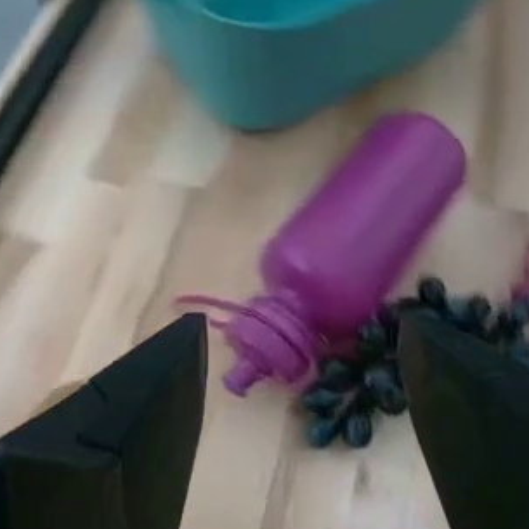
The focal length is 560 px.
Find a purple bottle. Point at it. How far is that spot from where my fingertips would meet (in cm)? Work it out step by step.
Where the fingertips would meet: pixel (308, 332), depth ≈ 11.0 cm
Purple bottle: pixel (365, 238), depth ≈ 30.5 cm
Ahead = object depth - fingertip depth = 30.5 - 11.0 = 19.5 cm
Right of the fingertips ≈ 4.9 cm
Down from the fingertips ≈ -1.7 cm
Distance = sqrt(ahead^2 + right^2 + down^2) = sqrt(19.5^2 + 4.9^2 + (-1.7)^2) = 20.2 cm
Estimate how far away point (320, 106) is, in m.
0.406
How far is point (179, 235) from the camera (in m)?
0.374
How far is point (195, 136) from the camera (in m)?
0.412
